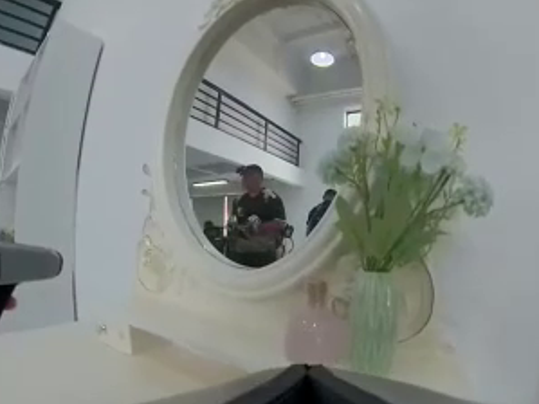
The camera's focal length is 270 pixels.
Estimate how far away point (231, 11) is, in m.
0.497
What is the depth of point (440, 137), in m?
0.215
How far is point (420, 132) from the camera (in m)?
0.218
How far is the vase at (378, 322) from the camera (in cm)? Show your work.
Real size ≈ 4.8 cm
Endpoints: (352, 322), (397, 322)
Size in the image = 397 − 352 = 45 px
Distance = focal length × real size / size in the image = 270 × 4.8 / 45 = 28.8 cm
